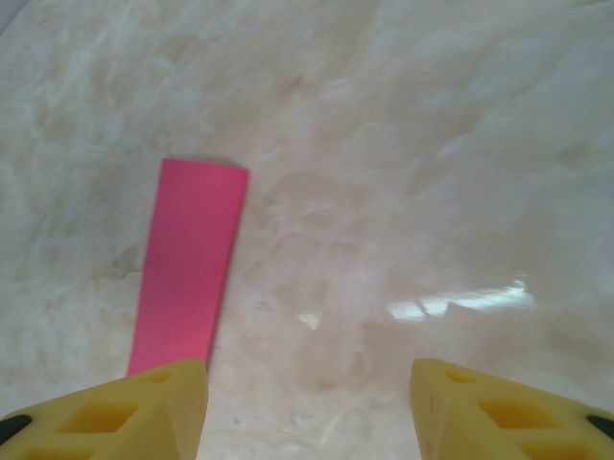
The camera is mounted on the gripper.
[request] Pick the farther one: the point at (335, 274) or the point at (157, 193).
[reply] the point at (157, 193)
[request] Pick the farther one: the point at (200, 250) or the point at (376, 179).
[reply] the point at (200, 250)
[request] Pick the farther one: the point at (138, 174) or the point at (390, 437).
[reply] the point at (138, 174)
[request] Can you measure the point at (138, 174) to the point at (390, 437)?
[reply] approximately 287mm
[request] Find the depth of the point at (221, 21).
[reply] approximately 298mm
